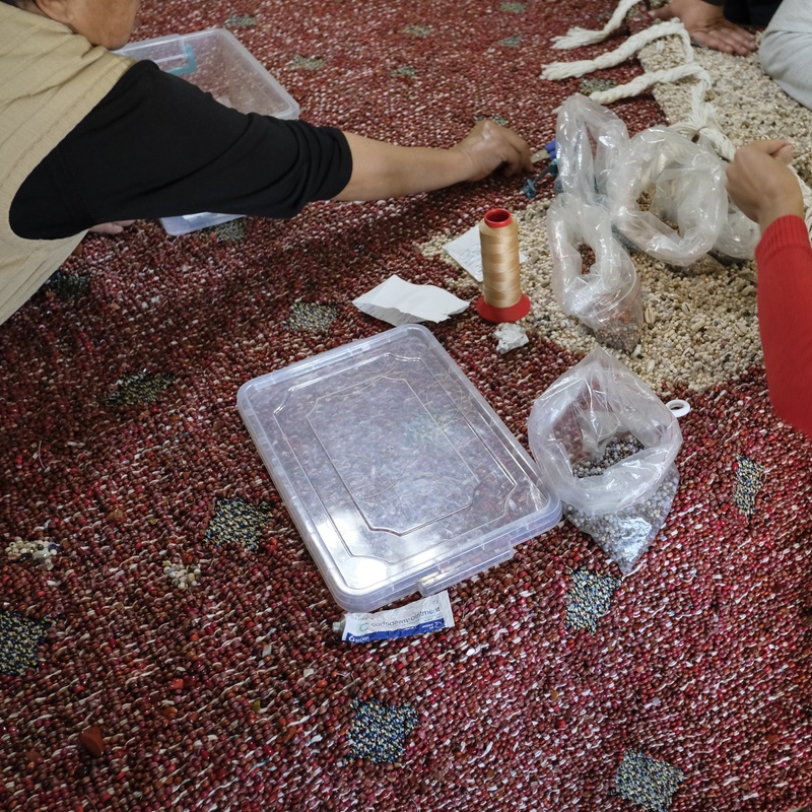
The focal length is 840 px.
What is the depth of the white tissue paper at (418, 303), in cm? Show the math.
Endpoints: (353, 301), (469, 304)
Real size ~ 15.8 cm
Size in the image = sqrt((469 - 353)**2 + (304 - 301)**2) = 116 px
Distance = focal length * real size / size in the image = 840 * 15.8 / 116 = 114.4 cm
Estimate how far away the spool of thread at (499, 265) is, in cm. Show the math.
Endpoints: (503, 208), (499, 323)
Real size ~ 14.8 cm
Size in the image = sqrt((503 - 499)**2 + (323 - 208)**2) = 115 px
Distance = focal length * real size / size in the image = 840 * 14.8 / 115 = 108.1 cm
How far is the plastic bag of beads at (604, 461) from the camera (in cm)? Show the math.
Endpoints: (540, 395), (666, 518)
Real size ~ 19.3 cm
Size in the image = sqrt((666 - 540)**2 + (518 - 395)**2) = 176 px
Distance = focal length * real size / size in the image = 840 * 19.3 / 176 = 92.1 cm
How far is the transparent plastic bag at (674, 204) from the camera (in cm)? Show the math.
Endpoints: (668, 127), (669, 263)
Real size ~ 19.2 cm
Size in the image = sqrt((669 - 668)**2 + (263 - 127)**2) = 136 px
Distance = focal length * real size / size in the image = 840 * 19.2 / 136 = 118.6 cm
